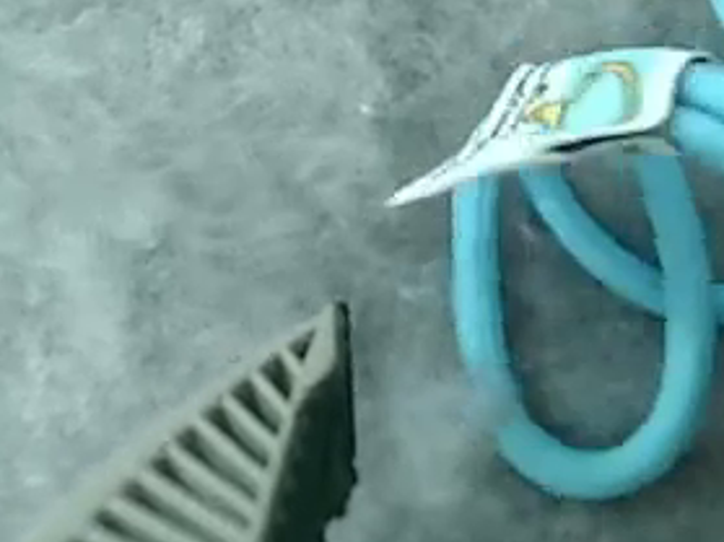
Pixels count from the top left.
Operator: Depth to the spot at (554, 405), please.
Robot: Approximately 14.6 cm.
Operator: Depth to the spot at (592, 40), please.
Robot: Approximately 14.7 cm.
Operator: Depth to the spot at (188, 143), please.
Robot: Approximately 15.1 cm.
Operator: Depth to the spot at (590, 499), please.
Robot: Approximately 14.3 cm.
